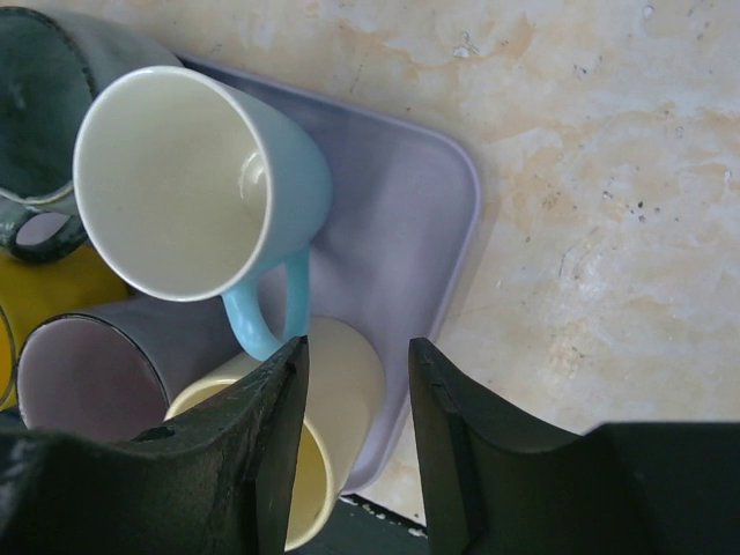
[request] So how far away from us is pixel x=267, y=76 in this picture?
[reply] 25.1 centimetres
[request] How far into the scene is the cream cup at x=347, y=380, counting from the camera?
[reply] 21.9 centimetres
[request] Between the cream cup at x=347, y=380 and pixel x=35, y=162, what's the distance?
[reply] 19.5 centimetres
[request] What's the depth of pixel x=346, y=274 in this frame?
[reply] 25.9 centimetres
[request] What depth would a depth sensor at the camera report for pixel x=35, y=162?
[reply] 23.0 centimetres
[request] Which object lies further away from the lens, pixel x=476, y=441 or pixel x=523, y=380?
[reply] Pixel x=523, y=380
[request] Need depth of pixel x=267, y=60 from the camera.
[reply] 25.0 centimetres
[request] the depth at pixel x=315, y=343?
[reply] 23.0 centimetres
